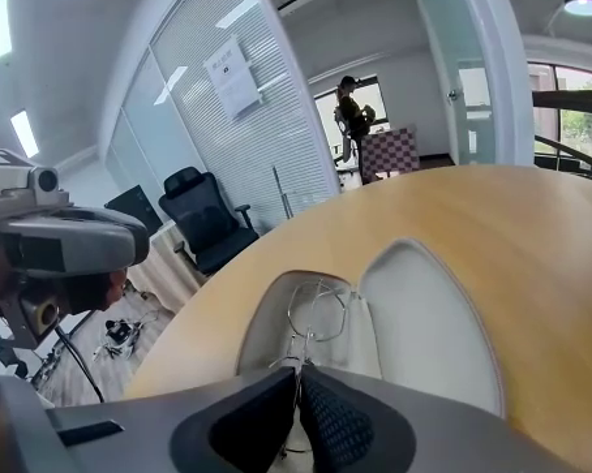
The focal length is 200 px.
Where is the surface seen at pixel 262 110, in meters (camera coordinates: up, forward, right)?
(0.800, 1.169, -0.208)

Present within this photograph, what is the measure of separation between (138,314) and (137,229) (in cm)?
297.4

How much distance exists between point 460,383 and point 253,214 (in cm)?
175.5

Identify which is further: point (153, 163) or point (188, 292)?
point (153, 163)

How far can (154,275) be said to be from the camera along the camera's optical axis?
5.348ft

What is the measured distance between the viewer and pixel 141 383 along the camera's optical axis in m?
0.17

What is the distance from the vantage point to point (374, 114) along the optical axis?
2537 mm

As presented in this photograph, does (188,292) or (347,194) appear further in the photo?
(188,292)

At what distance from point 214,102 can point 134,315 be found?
267.6cm

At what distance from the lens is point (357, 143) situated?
98.26 inches

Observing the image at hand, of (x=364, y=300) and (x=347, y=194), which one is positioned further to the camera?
(x=347, y=194)

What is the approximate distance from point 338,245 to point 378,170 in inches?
99.65

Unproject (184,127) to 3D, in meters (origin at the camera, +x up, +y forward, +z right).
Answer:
(0.991, 1.559, -0.970)

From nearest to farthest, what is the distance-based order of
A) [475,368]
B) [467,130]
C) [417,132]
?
[475,368] < [467,130] < [417,132]

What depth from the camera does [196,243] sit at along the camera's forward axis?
1624mm

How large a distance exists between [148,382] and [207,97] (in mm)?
1707

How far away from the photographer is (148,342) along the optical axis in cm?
156.0

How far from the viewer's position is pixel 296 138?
3.846 ft

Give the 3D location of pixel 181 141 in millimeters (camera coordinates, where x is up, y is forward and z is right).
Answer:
(916, 1674, -1053)

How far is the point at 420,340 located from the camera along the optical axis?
0.327 feet

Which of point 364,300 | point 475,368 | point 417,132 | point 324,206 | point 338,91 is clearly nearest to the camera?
point 475,368

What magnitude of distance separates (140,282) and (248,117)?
1.91 metres

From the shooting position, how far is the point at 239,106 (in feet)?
3.99
